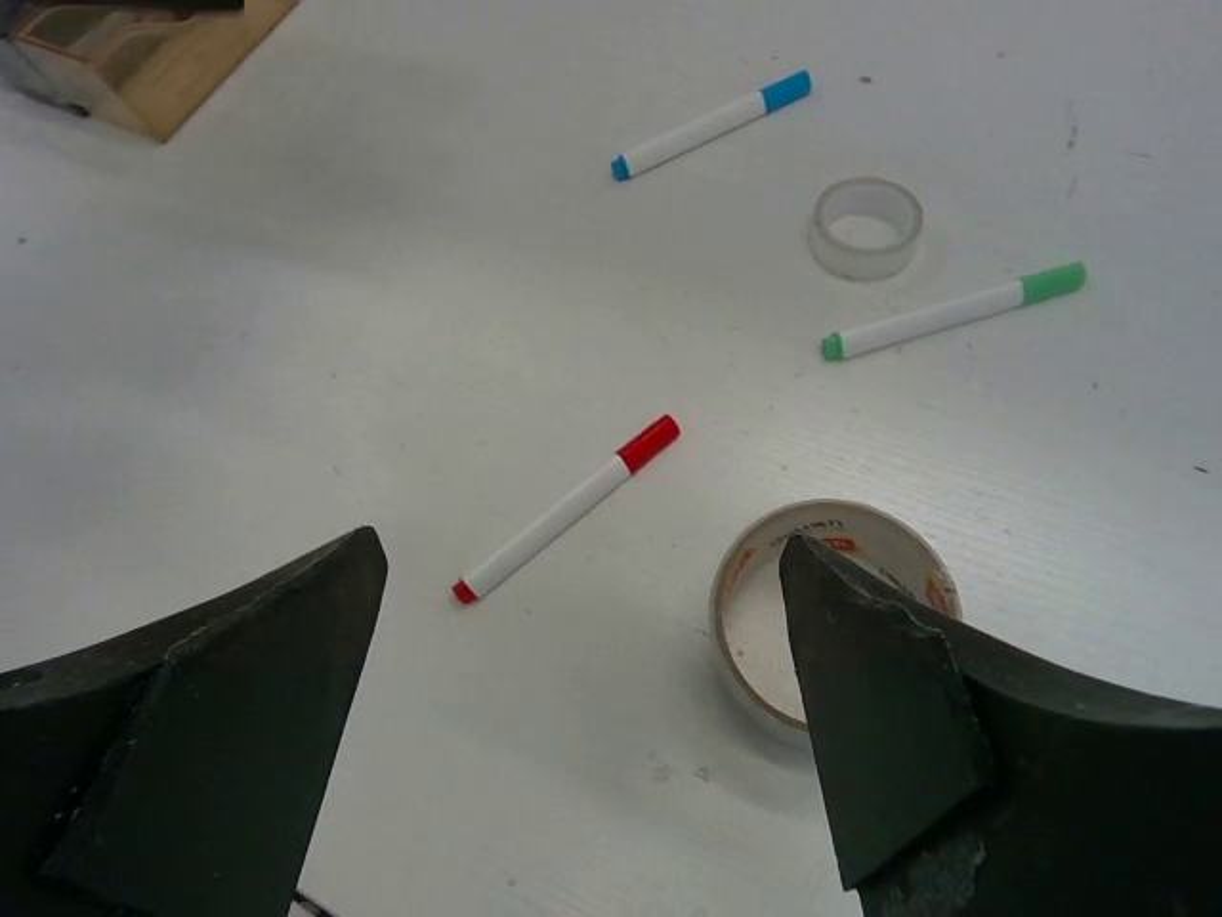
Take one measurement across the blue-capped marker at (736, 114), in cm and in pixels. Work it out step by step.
Real span ~ 12.2 cm
Edge pixels: (614, 171), (809, 80)
Apparent span = sqrt((809 - 614)**2 + (171 - 80)**2) = 215 px
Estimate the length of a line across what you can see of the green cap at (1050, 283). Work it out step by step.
Real span ~ 2.9 cm
Edge pixels: (1024, 291), (1085, 274)
Apparent span = sqrt((1085 - 1024)**2 + (291 - 274)**2) = 63 px
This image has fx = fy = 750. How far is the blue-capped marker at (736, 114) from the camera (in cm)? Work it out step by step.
Depth = focal length * real span / apparent span = 750 * 12.2 / 215 = 42.6 cm
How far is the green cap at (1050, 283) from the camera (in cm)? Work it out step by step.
Depth = focal length * real span / apparent span = 750 * 2.9 / 63 = 34.5 cm
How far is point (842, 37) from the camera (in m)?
0.437
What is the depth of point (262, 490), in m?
0.368
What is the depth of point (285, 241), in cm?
43.9
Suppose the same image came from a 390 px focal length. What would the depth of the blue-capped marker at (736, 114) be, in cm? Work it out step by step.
Depth = focal length * real span / apparent span = 390 * 12.2 / 215 = 22.1 cm
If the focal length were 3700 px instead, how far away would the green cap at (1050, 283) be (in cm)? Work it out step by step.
Depth = focal length * real span / apparent span = 3700 * 2.9 / 63 = 170.3 cm
